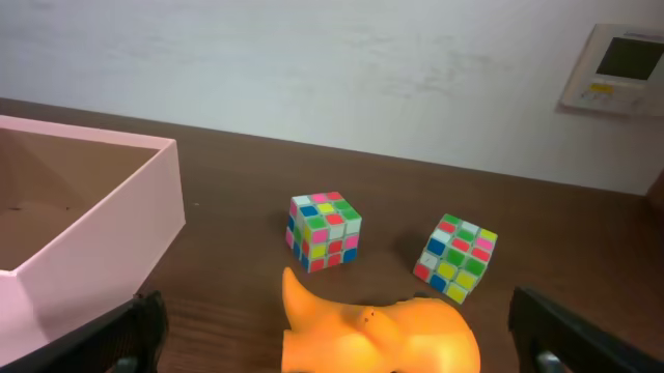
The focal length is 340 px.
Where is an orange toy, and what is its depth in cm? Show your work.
Location: (409, 337)
Endpoints: (288, 320), (463, 322)
Apparent size = √((463 - 288)² + (322 - 320)²) = 175 px
Real size ≈ 12.2 cm
Depth = focal length · real size / apparent size = 340 · 12.2 / 175 = 23.7 cm
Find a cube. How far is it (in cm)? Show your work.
Location: (452, 263)
Endpoints: (439, 290), (472, 224)
Apparent size = √((472 - 439)² + (290 - 224)²) = 74 px
Real size ≈ 7.6 cm
Depth = focal length · real size / apparent size = 340 · 7.6 / 74 = 34.9 cm
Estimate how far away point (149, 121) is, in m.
0.61
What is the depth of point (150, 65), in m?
0.58
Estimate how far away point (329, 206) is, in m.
0.34
